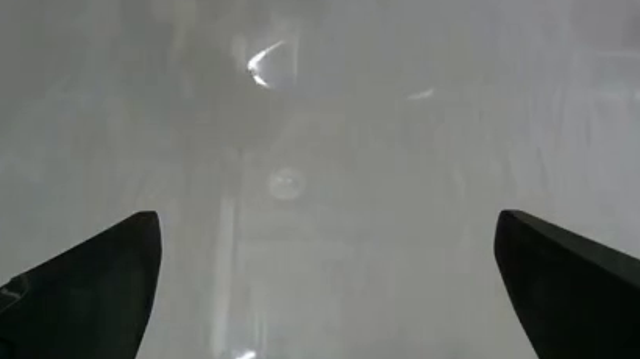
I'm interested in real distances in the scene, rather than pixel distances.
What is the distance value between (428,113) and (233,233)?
13.7 cm

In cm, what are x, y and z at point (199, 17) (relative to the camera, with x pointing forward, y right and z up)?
(33.8, -8.3, 11.1)

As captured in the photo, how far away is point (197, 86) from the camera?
1.030 feet

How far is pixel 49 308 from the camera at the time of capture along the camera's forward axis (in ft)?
0.215

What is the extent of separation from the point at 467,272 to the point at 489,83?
12.3 cm

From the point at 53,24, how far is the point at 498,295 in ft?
1.071

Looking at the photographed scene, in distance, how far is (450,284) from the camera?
0.876ft

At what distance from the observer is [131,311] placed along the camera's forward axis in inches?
3.55

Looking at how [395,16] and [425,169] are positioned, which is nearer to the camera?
[425,169]

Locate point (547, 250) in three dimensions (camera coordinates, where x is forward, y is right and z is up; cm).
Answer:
(9.3, 4.0, -1.2)

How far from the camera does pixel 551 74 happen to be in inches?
12.80

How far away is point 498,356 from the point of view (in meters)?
0.254

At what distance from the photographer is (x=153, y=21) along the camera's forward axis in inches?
13.24

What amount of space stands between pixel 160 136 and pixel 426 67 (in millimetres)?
172

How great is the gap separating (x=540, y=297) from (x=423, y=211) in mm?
188

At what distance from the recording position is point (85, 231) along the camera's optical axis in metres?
0.272

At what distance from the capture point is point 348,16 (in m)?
0.341

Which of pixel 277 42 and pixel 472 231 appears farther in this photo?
pixel 277 42

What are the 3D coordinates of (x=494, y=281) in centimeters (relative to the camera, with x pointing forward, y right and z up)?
(26.9, 8.9, -5.2)

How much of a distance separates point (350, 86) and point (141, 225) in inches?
9.34
